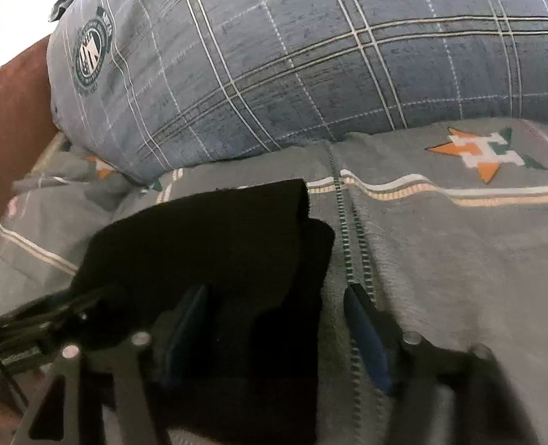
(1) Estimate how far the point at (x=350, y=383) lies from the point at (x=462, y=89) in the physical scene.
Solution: 27.2 cm
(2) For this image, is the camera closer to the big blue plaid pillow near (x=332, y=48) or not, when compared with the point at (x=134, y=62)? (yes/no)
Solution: Yes
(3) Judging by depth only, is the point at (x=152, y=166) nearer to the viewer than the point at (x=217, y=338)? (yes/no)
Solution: No
